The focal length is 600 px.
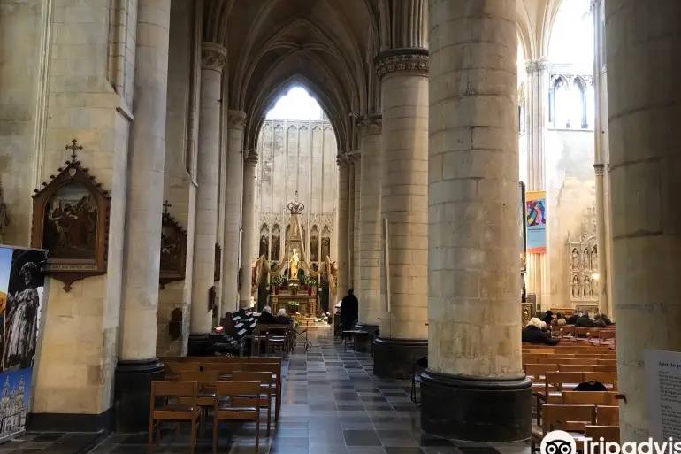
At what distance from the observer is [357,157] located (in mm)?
28832

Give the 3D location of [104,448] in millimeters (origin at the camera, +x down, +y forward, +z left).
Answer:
(2655, 7284, 2831)

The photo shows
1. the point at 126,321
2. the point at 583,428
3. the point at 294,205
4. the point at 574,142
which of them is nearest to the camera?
the point at 583,428

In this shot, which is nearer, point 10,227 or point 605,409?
point 605,409

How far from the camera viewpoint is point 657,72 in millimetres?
3860

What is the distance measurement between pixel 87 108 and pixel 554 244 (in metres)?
23.1

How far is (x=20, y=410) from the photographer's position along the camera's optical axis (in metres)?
7.29

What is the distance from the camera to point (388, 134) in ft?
45.7

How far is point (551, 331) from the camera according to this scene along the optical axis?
1664 cm

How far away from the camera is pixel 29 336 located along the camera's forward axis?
7.36 metres

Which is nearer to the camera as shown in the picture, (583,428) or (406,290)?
(583,428)

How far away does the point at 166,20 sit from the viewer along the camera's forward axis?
947 centimetres

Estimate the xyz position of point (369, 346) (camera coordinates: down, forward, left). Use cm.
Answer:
(367, 1859, -88)

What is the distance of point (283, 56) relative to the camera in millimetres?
28673

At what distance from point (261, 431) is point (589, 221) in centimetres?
2279

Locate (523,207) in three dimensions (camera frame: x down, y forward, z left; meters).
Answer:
(-0.89, 27.65, -8.36)

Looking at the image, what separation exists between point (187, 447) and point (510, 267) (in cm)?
473

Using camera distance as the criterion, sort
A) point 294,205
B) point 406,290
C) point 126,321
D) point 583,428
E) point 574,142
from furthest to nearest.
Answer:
point 294,205 > point 574,142 > point 406,290 > point 126,321 > point 583,428

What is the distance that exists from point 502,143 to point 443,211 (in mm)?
1232

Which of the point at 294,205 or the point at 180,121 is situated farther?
the point at 294,205

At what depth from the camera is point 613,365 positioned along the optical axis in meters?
8.97

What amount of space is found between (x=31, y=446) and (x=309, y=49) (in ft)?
78.7

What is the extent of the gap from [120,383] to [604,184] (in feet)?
66.4
